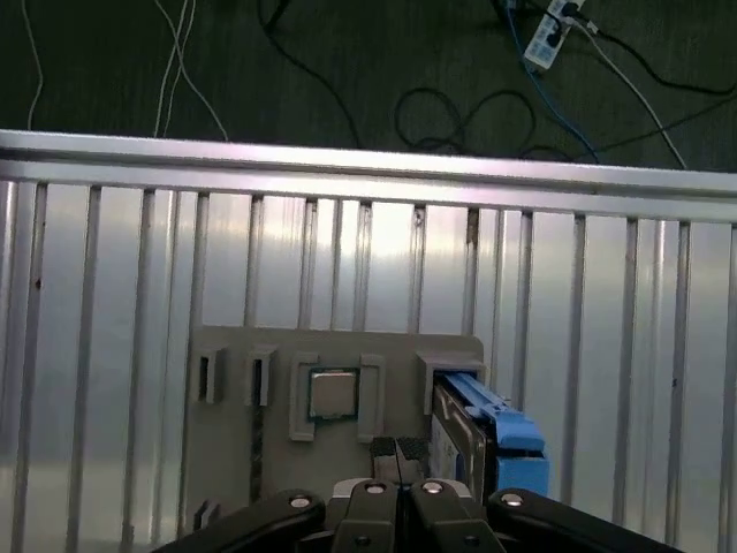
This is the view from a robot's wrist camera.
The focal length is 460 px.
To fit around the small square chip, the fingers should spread 0.03 m.
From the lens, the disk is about 0.20 m away.
